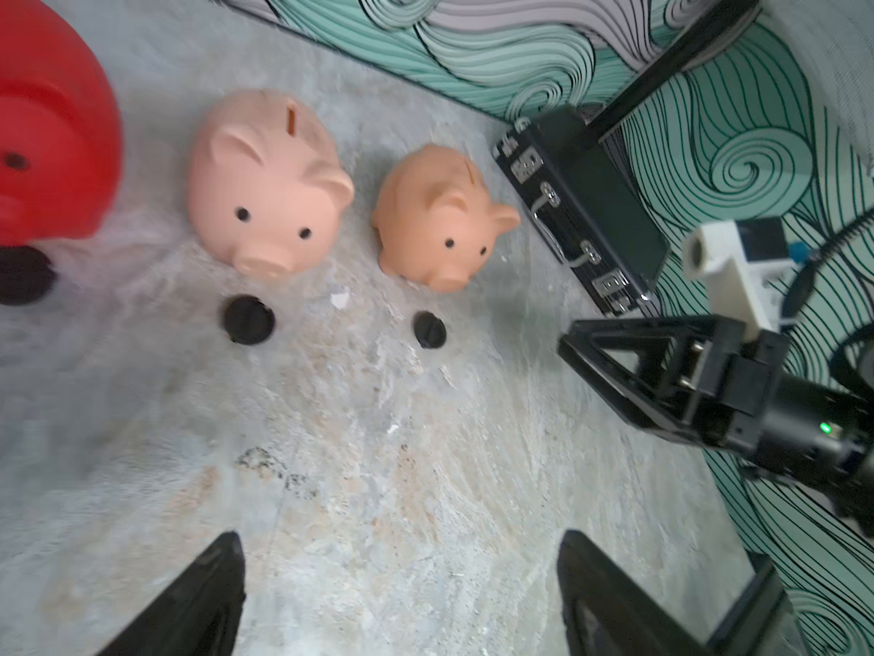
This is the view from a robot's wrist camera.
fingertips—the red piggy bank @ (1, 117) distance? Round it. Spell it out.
twenty-two centimetres
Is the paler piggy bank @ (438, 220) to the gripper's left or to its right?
right
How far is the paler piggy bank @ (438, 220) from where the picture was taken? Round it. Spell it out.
twenty-nine centimetres
